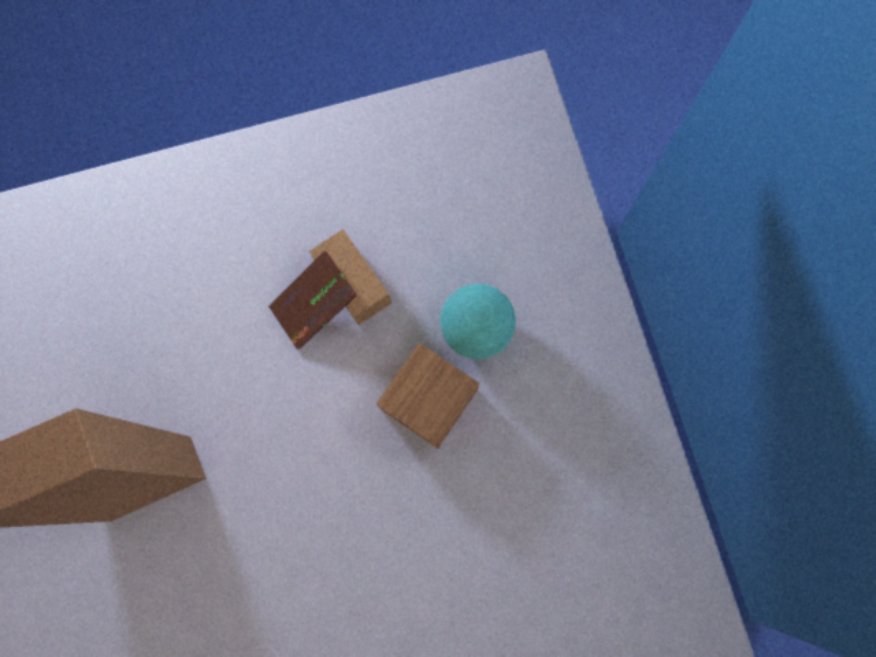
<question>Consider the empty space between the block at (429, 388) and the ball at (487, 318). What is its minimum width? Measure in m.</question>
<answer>0.013</answer>
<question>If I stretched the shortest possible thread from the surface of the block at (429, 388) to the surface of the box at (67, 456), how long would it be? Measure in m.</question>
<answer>0.166</answer>
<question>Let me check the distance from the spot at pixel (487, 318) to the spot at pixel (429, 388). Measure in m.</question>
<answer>0.078</answer>
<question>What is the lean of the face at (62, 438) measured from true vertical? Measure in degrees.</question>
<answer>90</answer>
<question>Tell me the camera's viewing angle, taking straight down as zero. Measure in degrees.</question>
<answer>13</answer>
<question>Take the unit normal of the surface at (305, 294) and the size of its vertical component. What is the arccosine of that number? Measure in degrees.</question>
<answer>31</answer>
